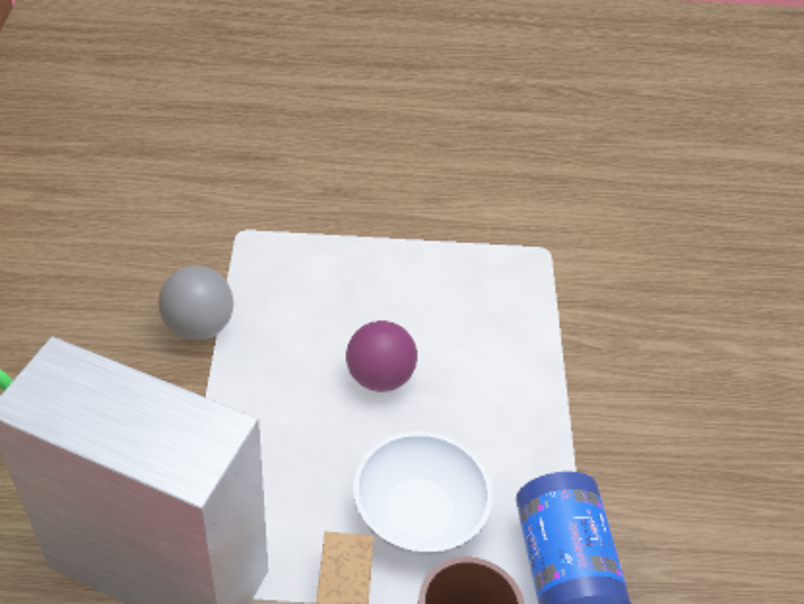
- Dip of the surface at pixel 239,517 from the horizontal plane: 90 deg
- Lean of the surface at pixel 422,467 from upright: 54 deg
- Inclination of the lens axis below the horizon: 47 deg
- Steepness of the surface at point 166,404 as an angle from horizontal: 0 deg
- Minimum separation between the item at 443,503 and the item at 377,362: 4.8 centimetres
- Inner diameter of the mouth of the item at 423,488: 9.5 centimetres
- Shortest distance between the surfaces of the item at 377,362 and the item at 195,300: 10.5 centimetres
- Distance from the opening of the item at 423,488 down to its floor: 2.7 centimetres
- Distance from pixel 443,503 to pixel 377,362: 12.1 centimetres
